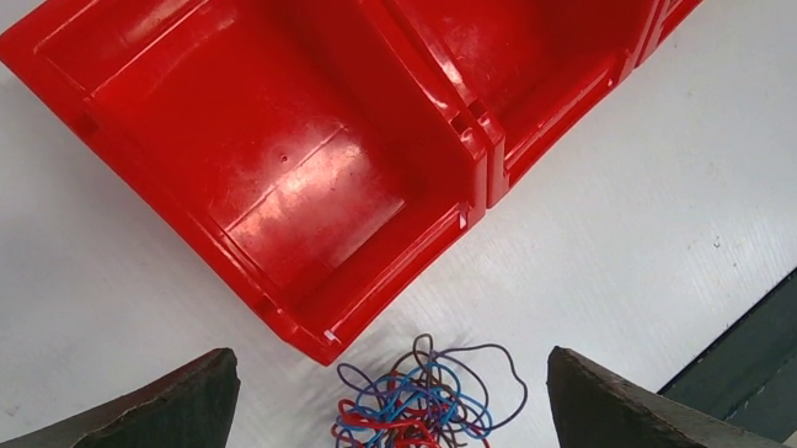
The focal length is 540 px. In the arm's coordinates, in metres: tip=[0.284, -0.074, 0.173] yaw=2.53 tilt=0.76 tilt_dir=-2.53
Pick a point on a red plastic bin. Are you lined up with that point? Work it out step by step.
Red plastic bin: pixel (322, 124)
Spot straight below the gripper: (316, 286)
Error right in the picture ≈ 0.007 m
Error up in the picture ≈ 0.084 m
Picture right, in the arm's axes = (cos(yaw), sin(yaw)) = (cos(2.53), sin(2.53)) = (-0.819, 0.574)
Picture up, in the arm's axes = (-sin(yaw), cos(yaw)) = (-0.574, -0.819)
Move = error right × picture right + error up × picture up = 0.007 × (-0.819, 0.574) + 0.084 × (-0.574, -0.819) = (-0.054, -0.065) m
New position = tip + move = (0.284, -0.074) + (-0.054, -0.065) = (0.230, -0.139) m
Length of the move = √((-0.054)² + (-0.065)²) = 0.085 m
Lined up (within 0.02 m)? 0.085 ≥ 0.02, so no
